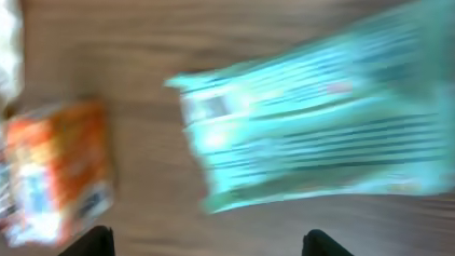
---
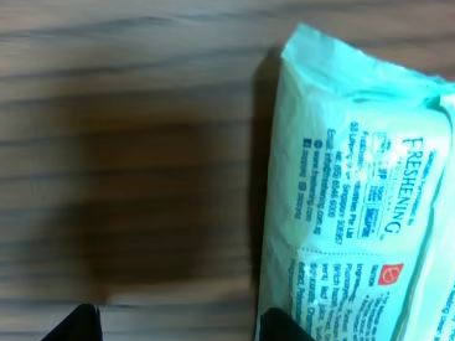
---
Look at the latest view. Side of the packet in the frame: right.
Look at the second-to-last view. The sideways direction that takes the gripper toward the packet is right.
